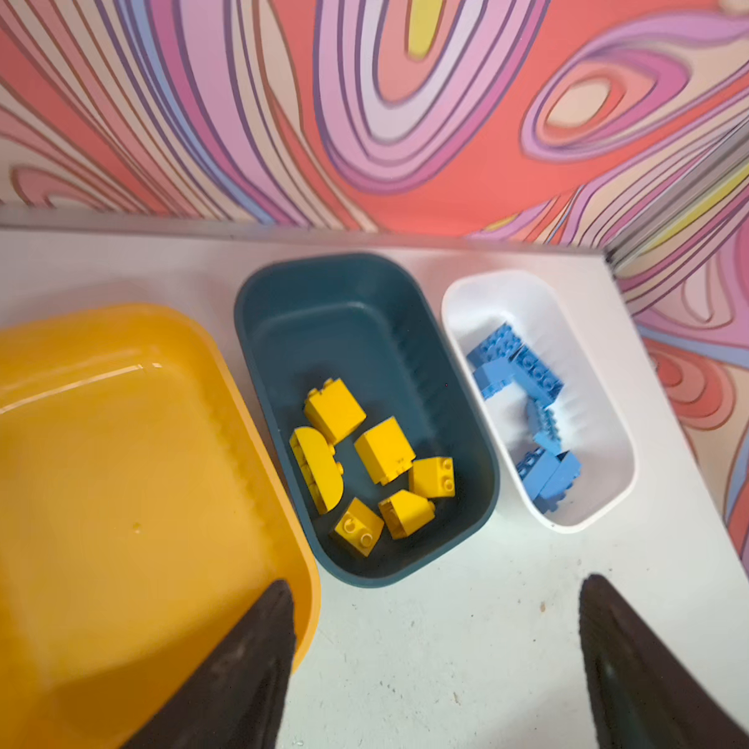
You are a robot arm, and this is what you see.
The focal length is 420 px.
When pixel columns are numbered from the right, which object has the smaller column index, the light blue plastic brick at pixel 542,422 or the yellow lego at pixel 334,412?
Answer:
The light blue plastic brick.
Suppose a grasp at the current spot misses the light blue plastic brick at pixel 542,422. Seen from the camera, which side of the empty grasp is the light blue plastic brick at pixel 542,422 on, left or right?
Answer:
Right.
